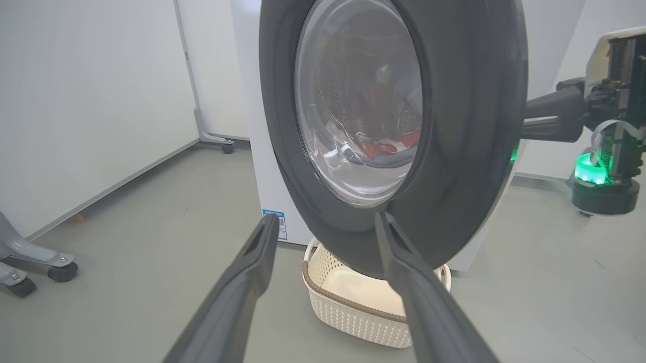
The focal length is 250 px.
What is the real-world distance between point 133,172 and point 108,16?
54.6 cm

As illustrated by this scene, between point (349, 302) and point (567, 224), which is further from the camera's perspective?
point (567, 224)

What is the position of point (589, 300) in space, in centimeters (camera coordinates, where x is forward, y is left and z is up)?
(60.8, -69.9, -27.6)

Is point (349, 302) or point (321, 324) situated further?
point (321, 324)

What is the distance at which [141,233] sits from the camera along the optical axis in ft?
2.530

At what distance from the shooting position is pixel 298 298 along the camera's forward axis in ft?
1.959

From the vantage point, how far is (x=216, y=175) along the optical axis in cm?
109.9

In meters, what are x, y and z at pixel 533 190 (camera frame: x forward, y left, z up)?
(1.069, -0.937, 0.019)

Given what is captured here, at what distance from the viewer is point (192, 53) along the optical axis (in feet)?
3.560

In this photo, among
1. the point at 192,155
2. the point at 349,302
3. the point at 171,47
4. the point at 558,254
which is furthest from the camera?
the point at 192,155

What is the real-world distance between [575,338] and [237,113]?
140.7cm

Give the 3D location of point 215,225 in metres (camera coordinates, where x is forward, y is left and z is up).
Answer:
(0.821, 0.359, -0.101)

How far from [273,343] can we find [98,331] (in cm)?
38.3

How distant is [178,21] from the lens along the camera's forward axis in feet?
3.326

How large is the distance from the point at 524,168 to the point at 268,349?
1188 mm

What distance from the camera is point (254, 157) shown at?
594 millimetres

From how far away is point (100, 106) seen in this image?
0.804 meters

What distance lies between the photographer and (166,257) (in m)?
0.693

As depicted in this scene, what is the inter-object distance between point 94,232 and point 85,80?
0.489 m

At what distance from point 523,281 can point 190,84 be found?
1.499 meters

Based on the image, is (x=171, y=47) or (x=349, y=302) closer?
(x=349, y=302)

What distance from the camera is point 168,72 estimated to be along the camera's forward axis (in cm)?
103.0

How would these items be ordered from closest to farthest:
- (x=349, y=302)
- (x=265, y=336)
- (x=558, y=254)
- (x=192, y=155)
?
(x=349, y=302)
(x=265, y=336)
(x=558, y=254)
(x=192, y=155)
